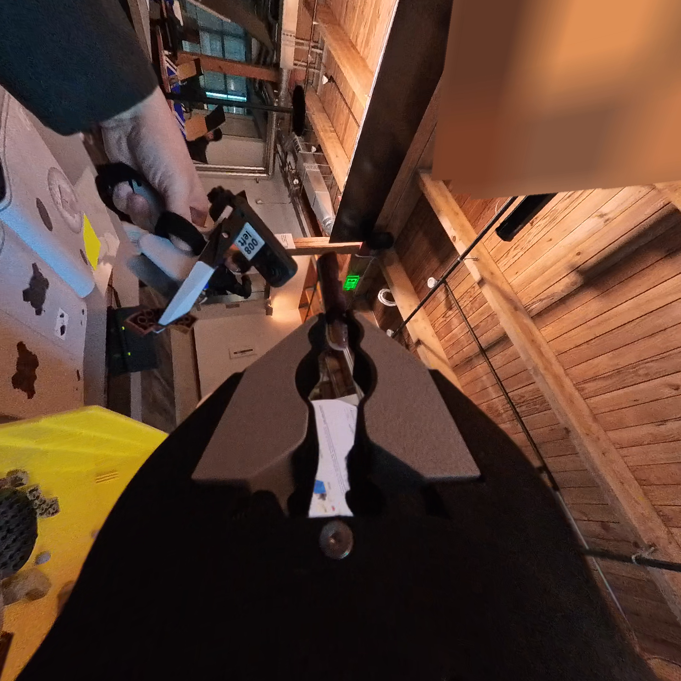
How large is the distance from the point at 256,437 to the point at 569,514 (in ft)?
11.74

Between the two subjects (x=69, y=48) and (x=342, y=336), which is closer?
(x=342, y=336)

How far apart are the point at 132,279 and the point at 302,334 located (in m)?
0.77

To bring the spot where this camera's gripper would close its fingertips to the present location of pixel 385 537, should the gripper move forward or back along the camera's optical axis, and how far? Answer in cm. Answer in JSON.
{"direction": "back", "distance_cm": 10.3}

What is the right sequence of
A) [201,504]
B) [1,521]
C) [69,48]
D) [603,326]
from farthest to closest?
[603,326] → [1,521] → [69,48] → [201,504]

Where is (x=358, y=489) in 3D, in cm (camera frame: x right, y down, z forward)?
(2.5, 20.9, 40.0)

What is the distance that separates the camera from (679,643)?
6.515ft

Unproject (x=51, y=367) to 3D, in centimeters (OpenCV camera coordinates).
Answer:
(-33.3, 3.1, 32.9)

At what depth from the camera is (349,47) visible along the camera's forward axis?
4333mm

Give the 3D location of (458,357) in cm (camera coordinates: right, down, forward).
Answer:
(145.3, 20.8, 353.1)

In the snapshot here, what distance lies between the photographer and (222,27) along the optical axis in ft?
16.21

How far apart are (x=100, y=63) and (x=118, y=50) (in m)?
0.02

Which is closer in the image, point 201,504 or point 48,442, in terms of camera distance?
point 201,504

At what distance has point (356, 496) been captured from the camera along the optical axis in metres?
0.39

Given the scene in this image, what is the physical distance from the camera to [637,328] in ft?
6.36

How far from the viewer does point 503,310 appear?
2.55 metres

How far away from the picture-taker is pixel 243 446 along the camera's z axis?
7.1cm

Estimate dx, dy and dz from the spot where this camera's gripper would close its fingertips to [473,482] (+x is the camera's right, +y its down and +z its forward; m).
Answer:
(0.031, 0.045, -0.090)

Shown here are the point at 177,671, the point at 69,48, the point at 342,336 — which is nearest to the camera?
the point at 177,671

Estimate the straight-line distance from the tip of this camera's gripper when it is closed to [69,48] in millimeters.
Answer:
246

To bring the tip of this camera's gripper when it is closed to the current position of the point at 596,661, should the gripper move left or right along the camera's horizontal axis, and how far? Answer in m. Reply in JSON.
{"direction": "right", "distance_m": 0.036}

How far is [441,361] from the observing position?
143.42 inches

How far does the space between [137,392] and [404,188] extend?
3671 mm

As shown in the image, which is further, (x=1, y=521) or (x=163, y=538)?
(x=1, y=521)

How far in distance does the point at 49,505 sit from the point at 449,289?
11.894 ft

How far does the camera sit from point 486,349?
314.1 cm

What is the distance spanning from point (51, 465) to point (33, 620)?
0.12 meters
